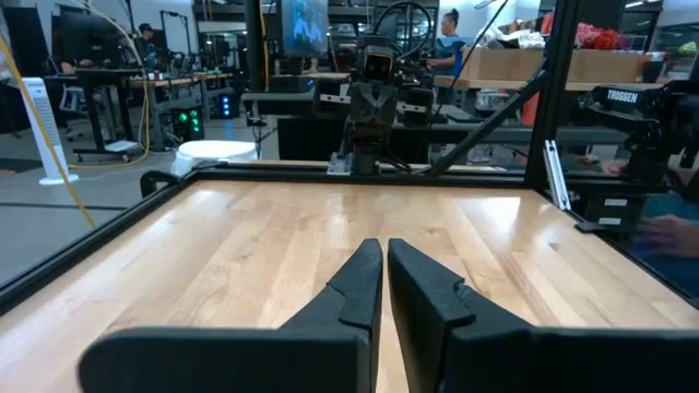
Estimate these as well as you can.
line length the surface at <204, 292> to the surface at <322, 310> ... 15.4 inches
line length the surface at <329, 191> to the surface at <118, 81> ... 153.6 inches
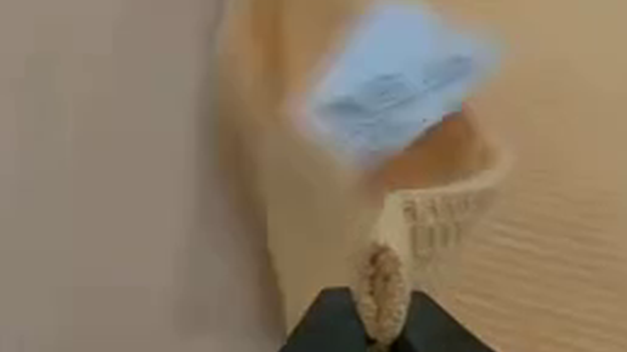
line length the surface at <61, 42> to the surface at <139, 134> ... 1.4 inches
line length the surface at <251, 222> to the surface at <144, 338> ... 1.4 inches
